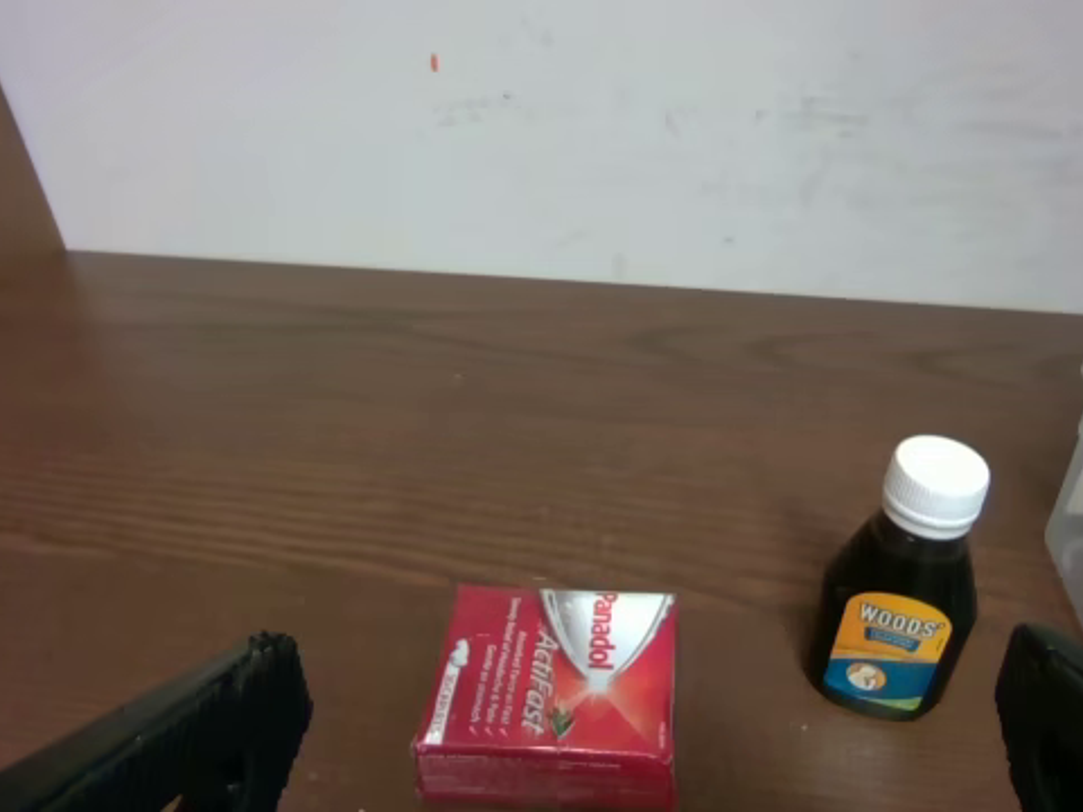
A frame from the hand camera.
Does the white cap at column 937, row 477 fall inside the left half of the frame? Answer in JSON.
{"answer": "no"}
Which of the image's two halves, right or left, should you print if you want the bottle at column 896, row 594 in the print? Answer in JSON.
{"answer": "right"}
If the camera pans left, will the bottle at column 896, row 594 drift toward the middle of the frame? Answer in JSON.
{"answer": "no"}
